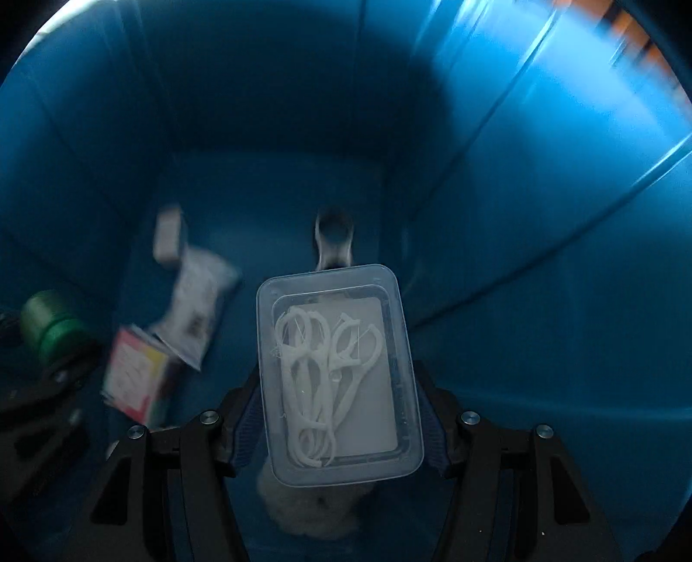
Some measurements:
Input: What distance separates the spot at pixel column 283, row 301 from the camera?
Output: 10.6 cm
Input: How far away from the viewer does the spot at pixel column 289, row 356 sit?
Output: 9.9 cm
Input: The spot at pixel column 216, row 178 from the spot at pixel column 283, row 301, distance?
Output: 29.2 cm
